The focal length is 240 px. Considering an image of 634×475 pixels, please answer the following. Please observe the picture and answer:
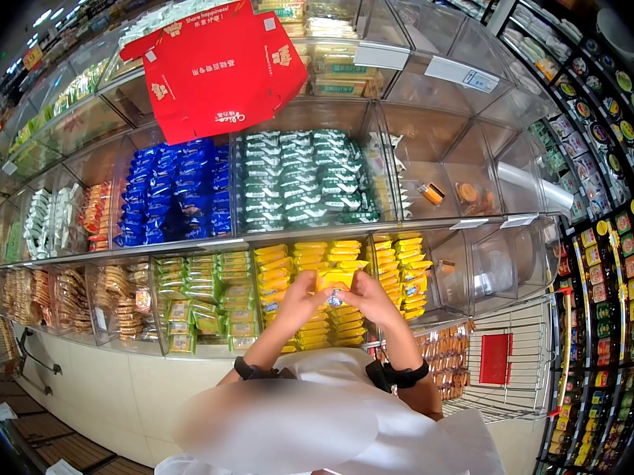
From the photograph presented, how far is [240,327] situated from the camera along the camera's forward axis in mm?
573

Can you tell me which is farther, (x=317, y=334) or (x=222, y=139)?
(x=317, y=334)

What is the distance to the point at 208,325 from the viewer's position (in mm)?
573

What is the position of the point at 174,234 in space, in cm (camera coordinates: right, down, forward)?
(-30.0, -0.8, 45.1)

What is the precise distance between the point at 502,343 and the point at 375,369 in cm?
76.5

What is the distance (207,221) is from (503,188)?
3.156 feet

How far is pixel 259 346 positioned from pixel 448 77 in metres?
0.58

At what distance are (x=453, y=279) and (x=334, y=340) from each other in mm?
524

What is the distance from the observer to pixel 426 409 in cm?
28.9

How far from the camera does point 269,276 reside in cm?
57.1

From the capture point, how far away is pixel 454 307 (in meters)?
0.75

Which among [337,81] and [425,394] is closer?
[425,394]

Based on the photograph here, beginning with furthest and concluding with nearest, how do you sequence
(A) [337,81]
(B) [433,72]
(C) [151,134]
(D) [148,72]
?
(C) [151,134] → (A) [337,81] → (B) [433,72] → (D) [148,72]

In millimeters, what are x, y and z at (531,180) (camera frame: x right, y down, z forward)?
(666, -182, 524)

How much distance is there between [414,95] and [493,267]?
0.69 meters

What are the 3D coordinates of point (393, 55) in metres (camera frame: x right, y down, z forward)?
(0.130, -0.316, 0.320)

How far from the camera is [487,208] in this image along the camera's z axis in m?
0.58

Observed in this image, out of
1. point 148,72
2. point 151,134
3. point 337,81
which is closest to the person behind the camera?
point 148,72

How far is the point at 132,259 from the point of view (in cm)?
58.5

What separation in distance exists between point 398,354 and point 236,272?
1.393ft

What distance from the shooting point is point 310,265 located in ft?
1.90

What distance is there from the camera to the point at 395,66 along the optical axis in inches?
13.50
